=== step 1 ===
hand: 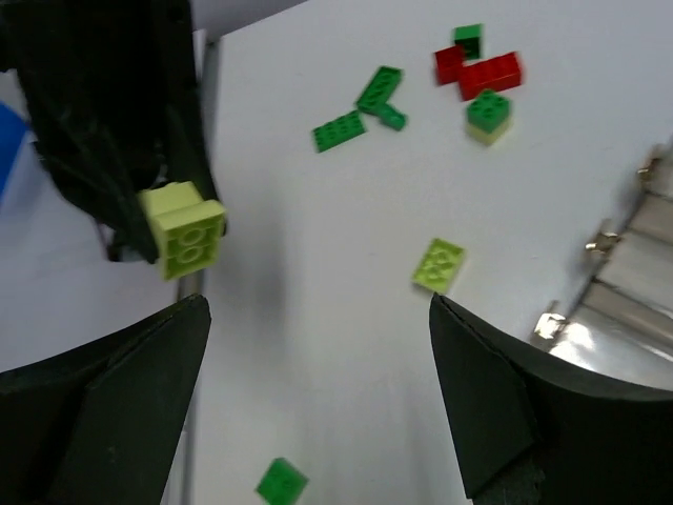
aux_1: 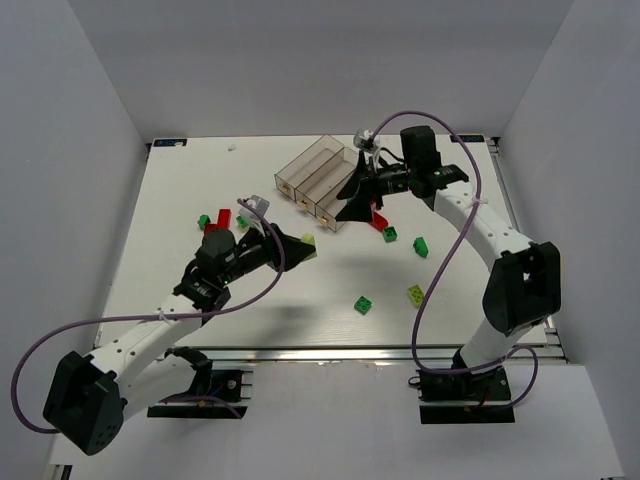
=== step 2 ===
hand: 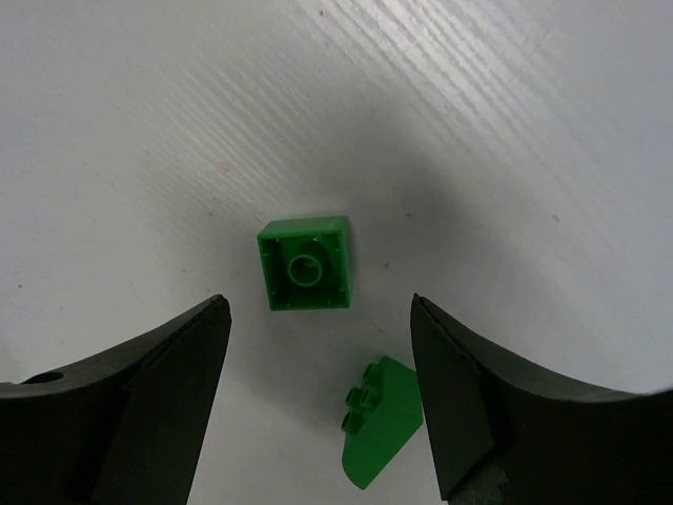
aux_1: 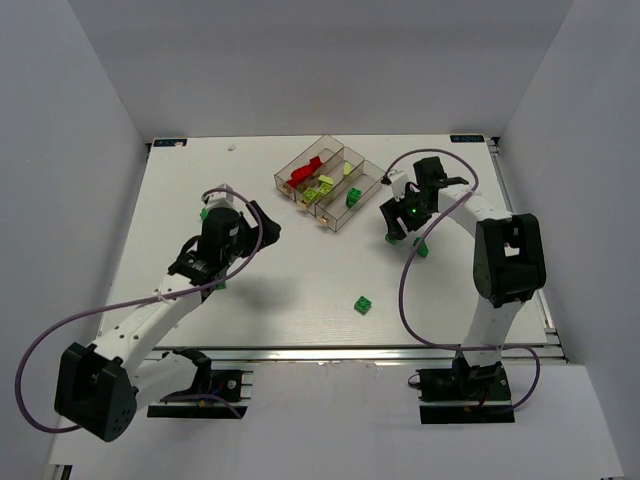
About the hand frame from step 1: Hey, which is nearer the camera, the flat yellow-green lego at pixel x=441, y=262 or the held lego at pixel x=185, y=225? the held lego
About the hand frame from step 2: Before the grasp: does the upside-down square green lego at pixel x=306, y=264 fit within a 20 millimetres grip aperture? no
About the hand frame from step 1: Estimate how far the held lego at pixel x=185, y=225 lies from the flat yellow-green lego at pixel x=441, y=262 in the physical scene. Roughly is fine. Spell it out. two hundred forty-five millimetres
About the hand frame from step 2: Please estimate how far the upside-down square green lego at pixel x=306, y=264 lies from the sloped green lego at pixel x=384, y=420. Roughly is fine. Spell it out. seventy millimetres
